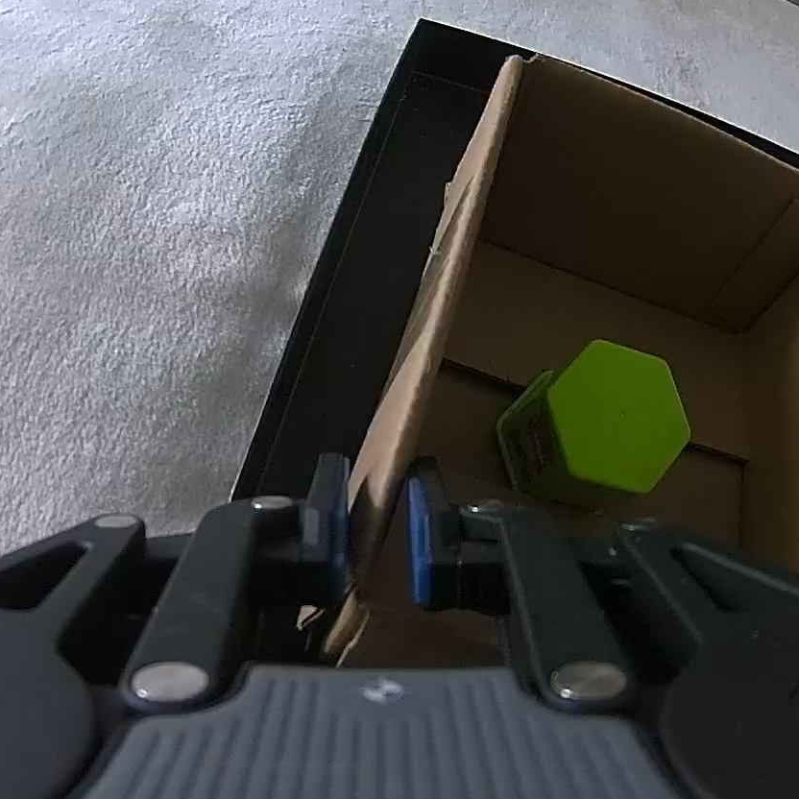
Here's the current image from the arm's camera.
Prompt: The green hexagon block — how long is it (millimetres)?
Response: 61

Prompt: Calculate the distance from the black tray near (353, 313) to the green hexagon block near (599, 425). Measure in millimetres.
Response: 105

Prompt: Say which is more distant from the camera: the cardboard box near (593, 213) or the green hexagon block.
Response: cardboard box

